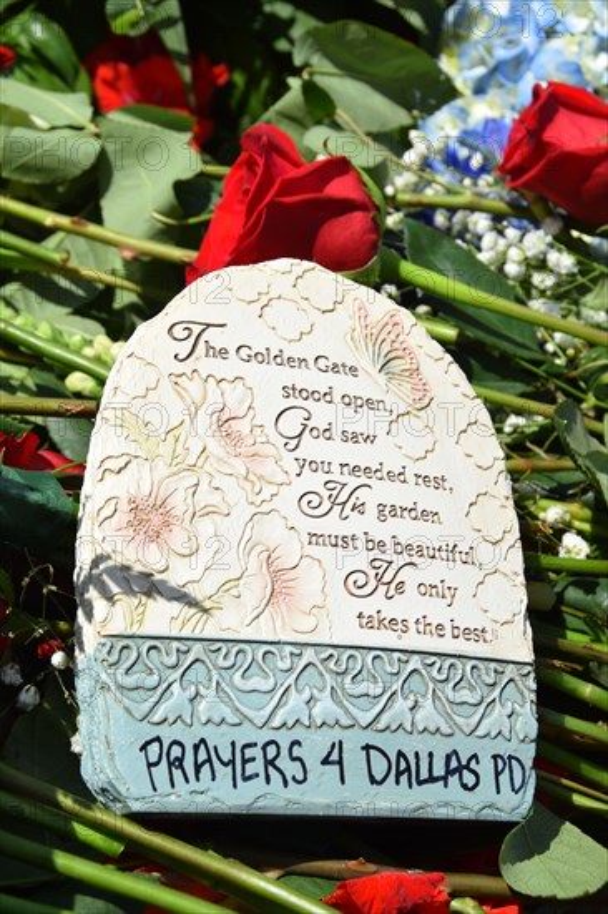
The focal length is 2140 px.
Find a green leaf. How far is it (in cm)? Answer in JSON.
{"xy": [372, 73], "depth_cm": 92.5}
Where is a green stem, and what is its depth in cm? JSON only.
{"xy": [460, 203], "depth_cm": 85.7}
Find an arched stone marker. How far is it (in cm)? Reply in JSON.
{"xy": [301, 564], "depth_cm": 67.2}
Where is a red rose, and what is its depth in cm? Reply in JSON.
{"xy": [289, 210], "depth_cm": 74.9}
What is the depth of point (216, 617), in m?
0.66
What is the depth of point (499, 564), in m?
0.71
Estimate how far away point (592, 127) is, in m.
0.83
